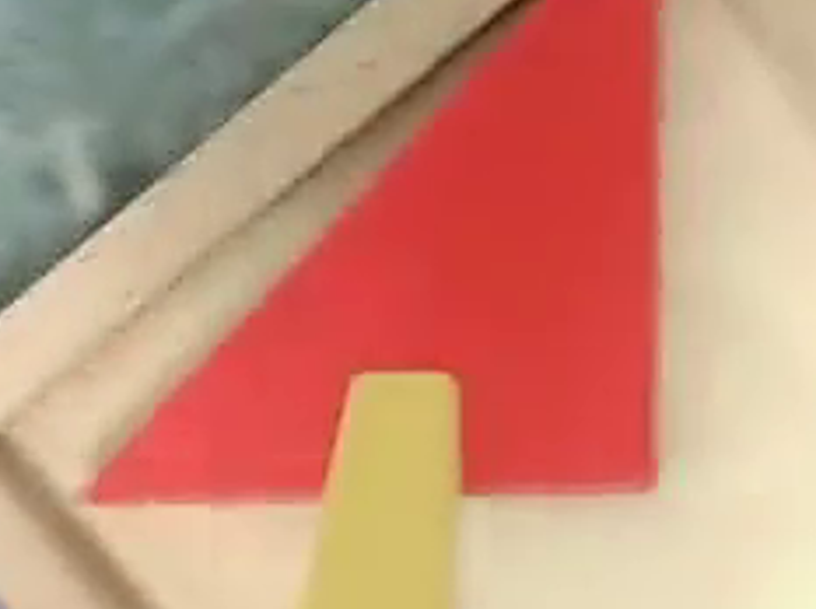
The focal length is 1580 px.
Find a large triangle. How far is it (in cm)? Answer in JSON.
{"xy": [457, 288], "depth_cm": 18.2}
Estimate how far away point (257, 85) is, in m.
0.185
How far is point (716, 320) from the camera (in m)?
0.186
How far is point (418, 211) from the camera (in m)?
0.180
